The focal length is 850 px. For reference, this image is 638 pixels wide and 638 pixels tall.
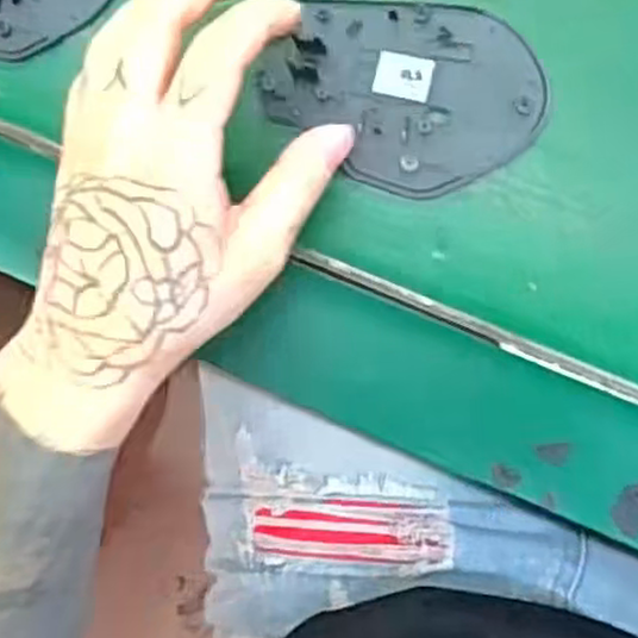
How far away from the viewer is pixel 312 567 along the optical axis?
1.582 feet

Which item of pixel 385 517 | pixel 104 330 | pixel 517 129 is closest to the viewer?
pixel 104 330

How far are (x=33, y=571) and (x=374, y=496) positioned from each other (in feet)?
0.767

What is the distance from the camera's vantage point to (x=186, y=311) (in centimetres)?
27.8

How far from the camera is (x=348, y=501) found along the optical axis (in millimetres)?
490

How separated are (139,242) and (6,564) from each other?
0.393 ft

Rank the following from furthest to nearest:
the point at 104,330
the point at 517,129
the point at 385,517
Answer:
1. the point at 385,517
2. the point at 517,129
3. the point at 104,330

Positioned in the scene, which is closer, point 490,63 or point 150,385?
point 150,385

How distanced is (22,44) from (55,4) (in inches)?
0.87

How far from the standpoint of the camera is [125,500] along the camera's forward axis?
1132mm

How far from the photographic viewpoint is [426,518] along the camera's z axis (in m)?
0.485

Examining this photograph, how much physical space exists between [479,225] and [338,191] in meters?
0.056

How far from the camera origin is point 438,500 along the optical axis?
0.491 meters

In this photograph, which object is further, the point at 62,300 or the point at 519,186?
the point at 519,186

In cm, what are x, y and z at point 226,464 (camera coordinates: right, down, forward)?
(-5.6, 8.8, 52.2)

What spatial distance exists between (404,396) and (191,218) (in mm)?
122

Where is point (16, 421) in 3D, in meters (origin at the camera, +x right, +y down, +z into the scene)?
(-0.101, 0.034, 0.286)

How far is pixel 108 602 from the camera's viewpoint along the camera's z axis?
1125 millimetres

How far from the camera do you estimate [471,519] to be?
0.485 meters

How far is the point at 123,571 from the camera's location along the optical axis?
3.733 ft

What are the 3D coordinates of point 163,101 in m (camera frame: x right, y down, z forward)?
(-0.050, -0.070, 0.267)

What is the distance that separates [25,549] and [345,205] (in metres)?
0.167

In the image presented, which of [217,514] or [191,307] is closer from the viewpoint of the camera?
[191,307]
